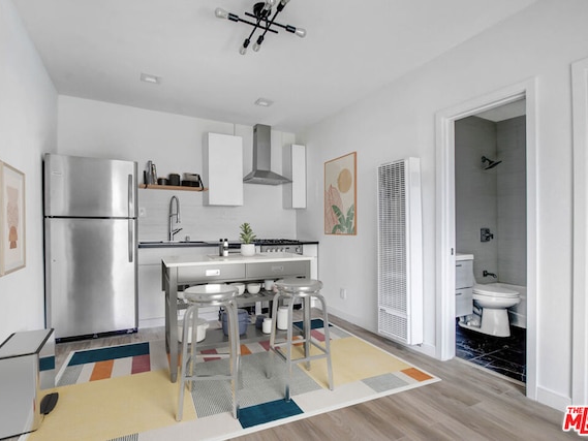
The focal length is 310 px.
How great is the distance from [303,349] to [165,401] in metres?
1.26

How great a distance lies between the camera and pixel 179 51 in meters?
2.56

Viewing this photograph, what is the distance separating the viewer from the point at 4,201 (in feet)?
5.67

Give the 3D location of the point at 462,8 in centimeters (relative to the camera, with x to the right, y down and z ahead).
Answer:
(114, -144, 213)

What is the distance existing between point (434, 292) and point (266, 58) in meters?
2.56

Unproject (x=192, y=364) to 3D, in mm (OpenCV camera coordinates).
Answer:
(-668, 943, 1987)

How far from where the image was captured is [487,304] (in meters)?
3.31

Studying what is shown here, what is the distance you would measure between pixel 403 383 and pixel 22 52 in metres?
3.64

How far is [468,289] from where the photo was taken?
3579 mm

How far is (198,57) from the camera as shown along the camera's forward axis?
2667 millimetres

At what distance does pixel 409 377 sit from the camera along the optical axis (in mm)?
2352

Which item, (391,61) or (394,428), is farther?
(391,61)

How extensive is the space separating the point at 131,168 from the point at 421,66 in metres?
3.07

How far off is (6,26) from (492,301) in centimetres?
459

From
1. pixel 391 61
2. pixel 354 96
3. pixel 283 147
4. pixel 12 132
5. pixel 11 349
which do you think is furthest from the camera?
pixel 283 147

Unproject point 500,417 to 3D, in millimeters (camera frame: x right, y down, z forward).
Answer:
(1227, 1175, 1875)

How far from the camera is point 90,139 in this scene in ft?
11.9

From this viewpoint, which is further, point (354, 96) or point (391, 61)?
point (354, 96)

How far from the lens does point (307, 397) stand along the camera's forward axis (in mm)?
2050

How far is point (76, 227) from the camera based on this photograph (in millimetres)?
2951

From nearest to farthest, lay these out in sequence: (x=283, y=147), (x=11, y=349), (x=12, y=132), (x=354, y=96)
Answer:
(x=11, y=349), (x=12, y=132), (x=354, y=96), (x=283, y=147)

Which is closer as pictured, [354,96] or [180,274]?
[180,274]

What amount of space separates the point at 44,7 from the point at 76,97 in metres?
1.77
